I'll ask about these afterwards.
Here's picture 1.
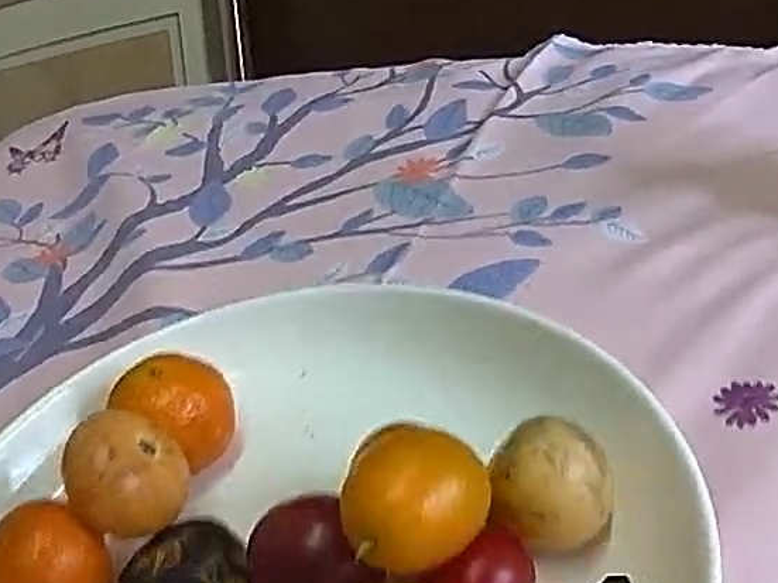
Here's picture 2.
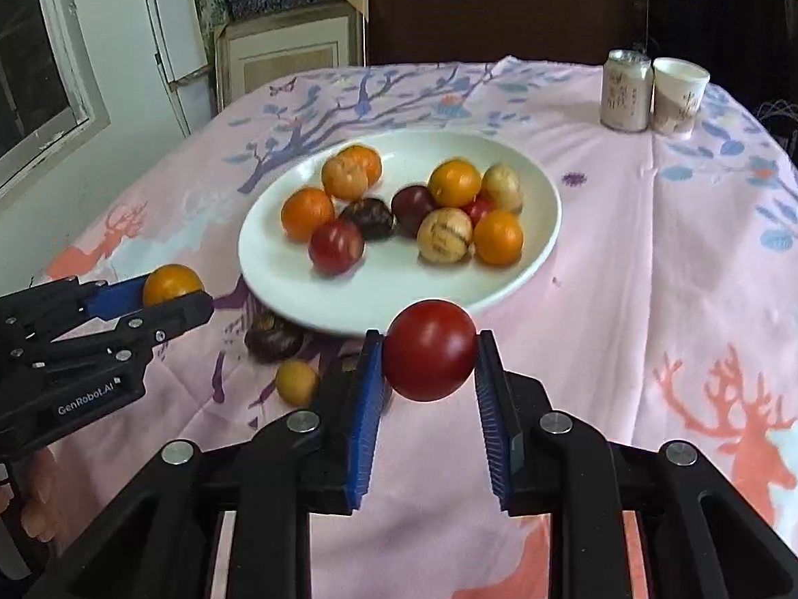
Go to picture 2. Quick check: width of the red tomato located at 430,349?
0.026 meters
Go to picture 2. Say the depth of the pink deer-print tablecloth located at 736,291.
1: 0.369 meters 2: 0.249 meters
2
